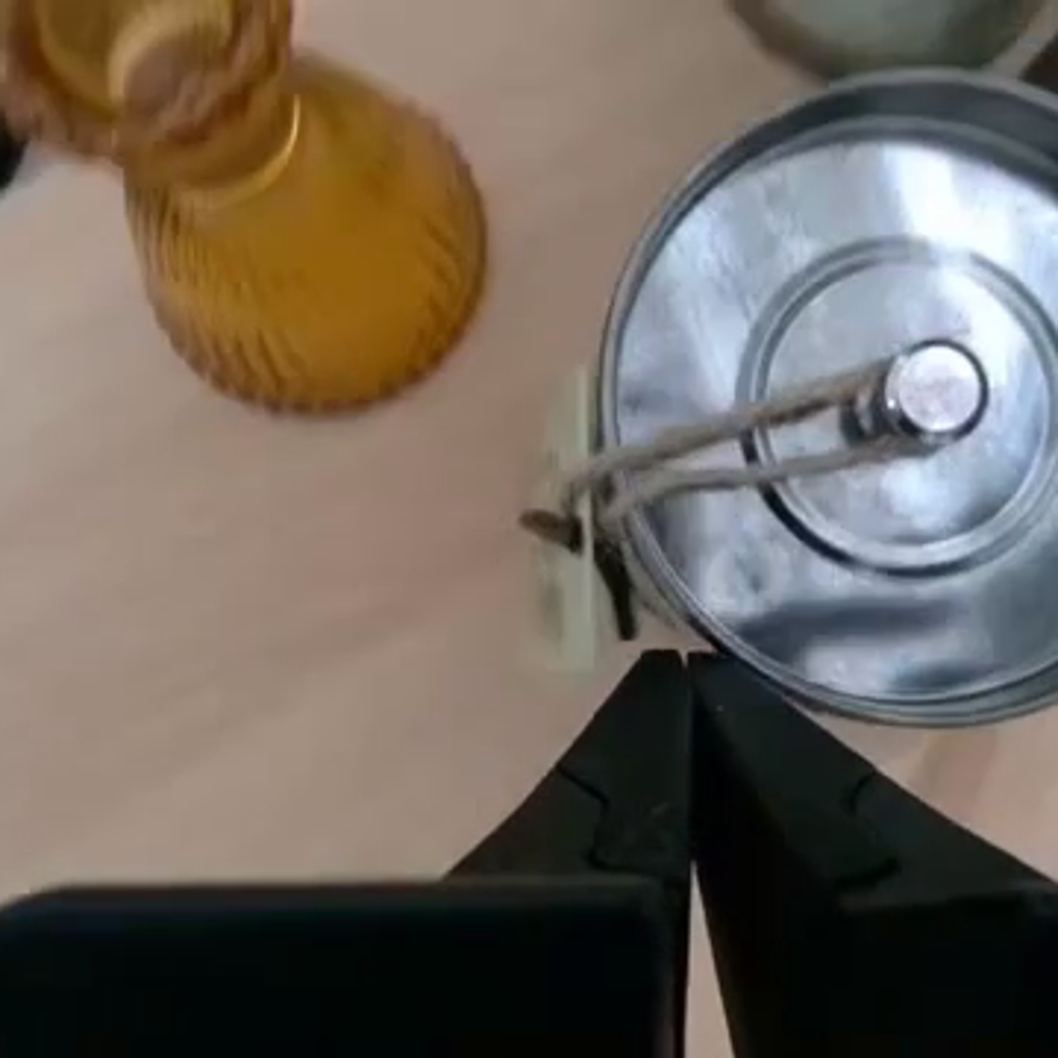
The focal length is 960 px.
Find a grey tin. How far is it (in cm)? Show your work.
Location: (936, 218)
Endpoints: (927, 72), (927, 724)
Size in pixels = 724 − 72 = 652 px
Actual size ≈ 7.9 cm
Distance = focal length × actual size ÷ size in pixels = 960 × 7.9 ÷ 652 = 11.6 cm
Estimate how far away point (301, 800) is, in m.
0.19
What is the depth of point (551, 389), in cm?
19.7
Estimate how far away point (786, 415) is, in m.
0.12
